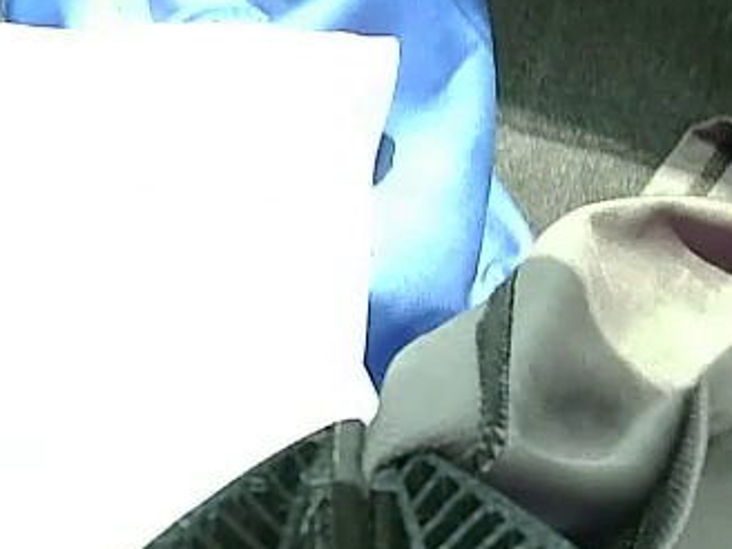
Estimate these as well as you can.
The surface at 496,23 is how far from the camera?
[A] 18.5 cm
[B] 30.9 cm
B

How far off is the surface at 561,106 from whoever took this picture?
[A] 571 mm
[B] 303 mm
B

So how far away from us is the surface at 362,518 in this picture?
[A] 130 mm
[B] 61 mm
A

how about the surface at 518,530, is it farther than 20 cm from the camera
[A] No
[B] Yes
A

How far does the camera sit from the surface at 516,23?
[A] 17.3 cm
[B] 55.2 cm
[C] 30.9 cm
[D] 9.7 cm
C

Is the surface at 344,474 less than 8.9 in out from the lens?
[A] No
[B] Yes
B

